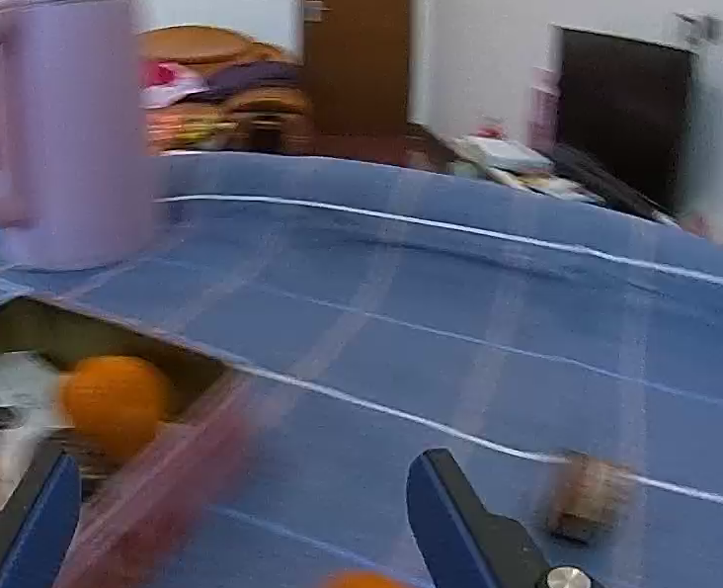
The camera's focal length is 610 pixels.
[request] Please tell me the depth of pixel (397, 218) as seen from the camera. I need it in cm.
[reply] Looks like 43.1 cm.
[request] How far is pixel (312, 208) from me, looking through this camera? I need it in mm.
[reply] 454 mm or so.
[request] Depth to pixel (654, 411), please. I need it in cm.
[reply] Approximately 30.8 cm.
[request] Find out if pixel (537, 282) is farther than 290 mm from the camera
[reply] yep
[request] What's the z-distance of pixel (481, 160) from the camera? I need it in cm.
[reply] That's 213.2 cm.
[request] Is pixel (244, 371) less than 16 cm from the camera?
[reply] nope
